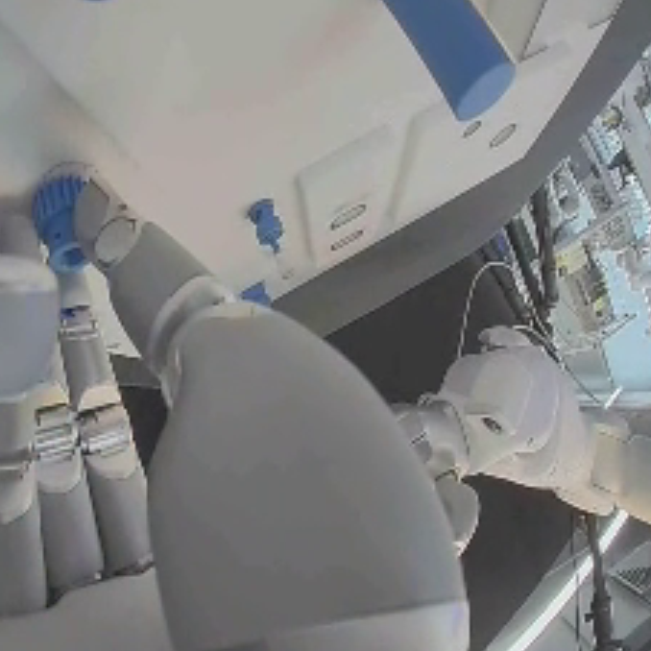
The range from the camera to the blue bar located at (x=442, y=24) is 77 millimetres.
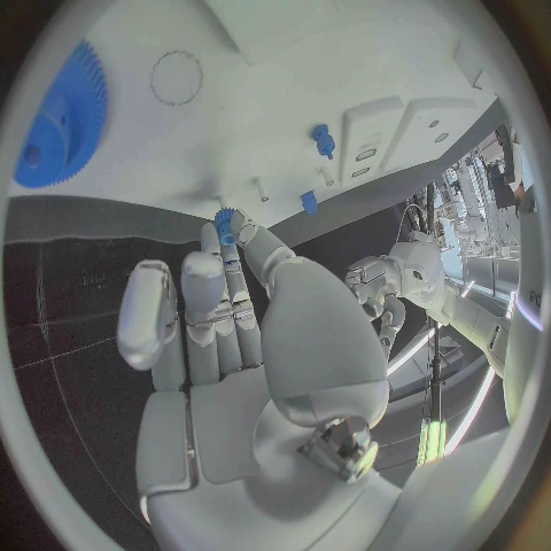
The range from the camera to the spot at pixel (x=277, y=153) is 113 millimetres.
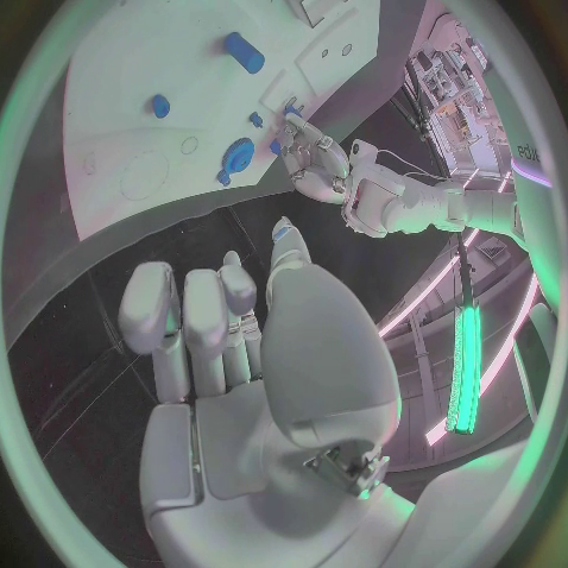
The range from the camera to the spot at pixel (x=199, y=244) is 718 millimetres.
